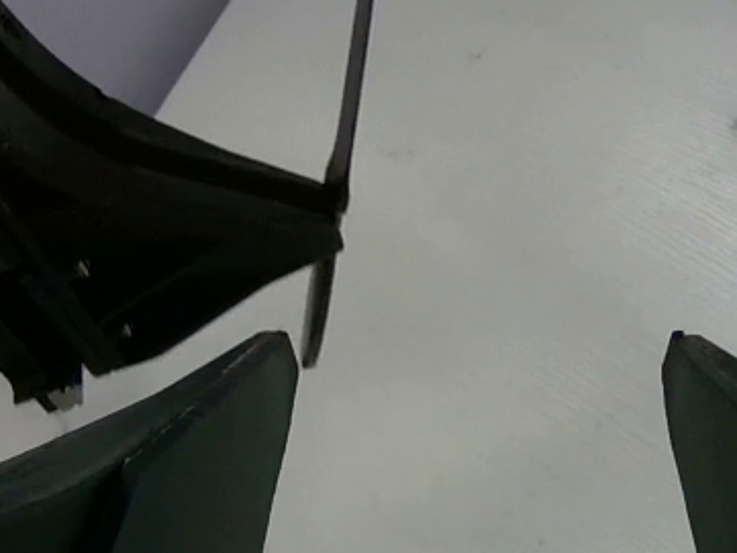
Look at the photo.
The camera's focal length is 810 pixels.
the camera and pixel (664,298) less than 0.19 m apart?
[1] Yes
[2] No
2
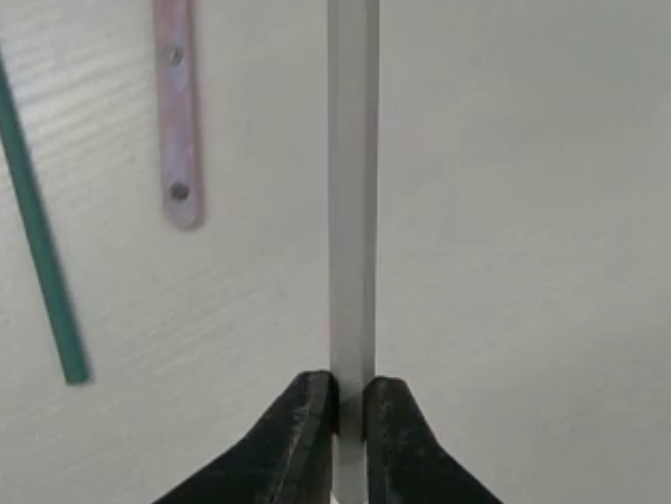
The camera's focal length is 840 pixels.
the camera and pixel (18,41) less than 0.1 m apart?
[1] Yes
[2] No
2
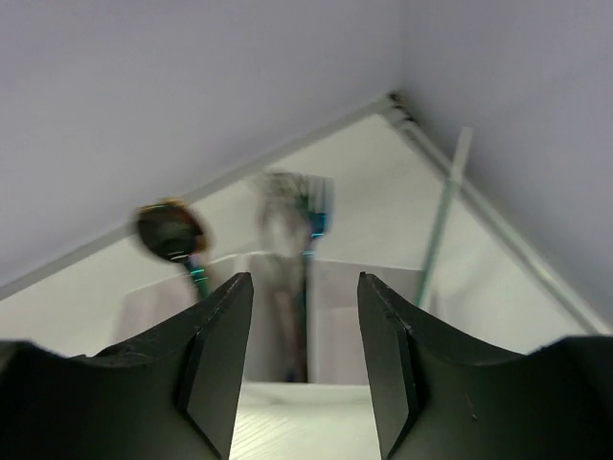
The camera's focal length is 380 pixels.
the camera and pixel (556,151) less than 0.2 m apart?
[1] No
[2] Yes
1
